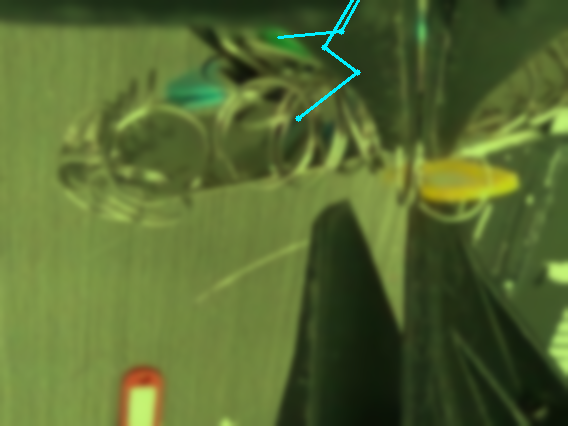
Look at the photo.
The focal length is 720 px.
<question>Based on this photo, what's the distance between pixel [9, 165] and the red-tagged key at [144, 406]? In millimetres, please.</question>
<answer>About 161 mm</answer>
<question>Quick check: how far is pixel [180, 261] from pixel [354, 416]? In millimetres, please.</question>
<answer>About 211 mm</answer>
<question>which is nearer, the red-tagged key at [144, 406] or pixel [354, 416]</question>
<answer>Pixel [354, 416]</answer>
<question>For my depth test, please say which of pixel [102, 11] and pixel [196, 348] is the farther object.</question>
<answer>Pixel [196, 348]</answer>
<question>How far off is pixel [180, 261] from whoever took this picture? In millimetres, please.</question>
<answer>About 399 mm</answer>
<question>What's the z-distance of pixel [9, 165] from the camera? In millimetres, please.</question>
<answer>About 364 mm</answer>
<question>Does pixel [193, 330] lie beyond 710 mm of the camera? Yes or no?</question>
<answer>No</answer>
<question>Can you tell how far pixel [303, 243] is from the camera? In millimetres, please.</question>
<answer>About 402 mm</answer>
